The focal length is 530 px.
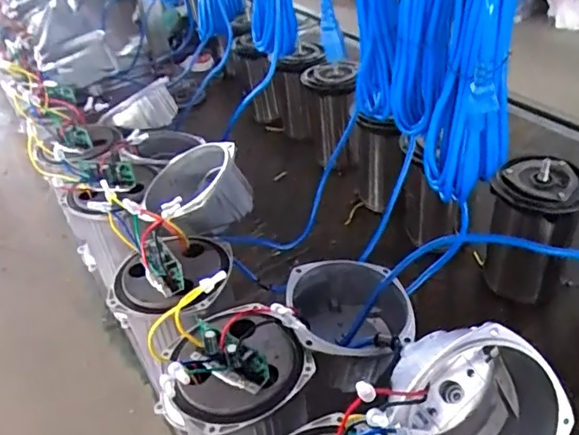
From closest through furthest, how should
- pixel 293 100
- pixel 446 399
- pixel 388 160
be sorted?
pixel 446 399, pixel 388 160, pixel 293 100

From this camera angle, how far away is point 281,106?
1.32 metres

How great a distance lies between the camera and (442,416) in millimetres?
461

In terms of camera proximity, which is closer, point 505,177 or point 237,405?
point 237,405

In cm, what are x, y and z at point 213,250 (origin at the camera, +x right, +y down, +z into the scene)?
(-9.2, 4.0, 65.4)

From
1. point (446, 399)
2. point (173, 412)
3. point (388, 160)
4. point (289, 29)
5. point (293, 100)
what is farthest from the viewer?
point (293, 100)

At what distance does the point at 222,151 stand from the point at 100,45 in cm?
51.0

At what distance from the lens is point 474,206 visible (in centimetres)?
98.8

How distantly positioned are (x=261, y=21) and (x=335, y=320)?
540 mm

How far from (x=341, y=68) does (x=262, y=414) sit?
2.819 ft

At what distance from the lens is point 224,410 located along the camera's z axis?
473 mm

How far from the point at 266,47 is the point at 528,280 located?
58.1 cm

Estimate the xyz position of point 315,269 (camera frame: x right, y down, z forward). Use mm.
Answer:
(29, 59, 602)

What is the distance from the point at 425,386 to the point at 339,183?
0.89 meters

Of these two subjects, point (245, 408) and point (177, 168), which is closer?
point (245, 408)

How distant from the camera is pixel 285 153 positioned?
1.35 meters

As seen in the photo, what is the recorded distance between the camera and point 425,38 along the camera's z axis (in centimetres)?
60.1

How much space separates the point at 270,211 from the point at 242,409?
0.65 meters

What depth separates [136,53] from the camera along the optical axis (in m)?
2.03

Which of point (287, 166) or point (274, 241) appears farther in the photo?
point (287, 166)

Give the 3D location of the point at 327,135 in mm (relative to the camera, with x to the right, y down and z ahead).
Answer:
(84, -179, 1157)

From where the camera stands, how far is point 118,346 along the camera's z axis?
199.7 cm

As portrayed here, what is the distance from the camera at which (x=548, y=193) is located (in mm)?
735
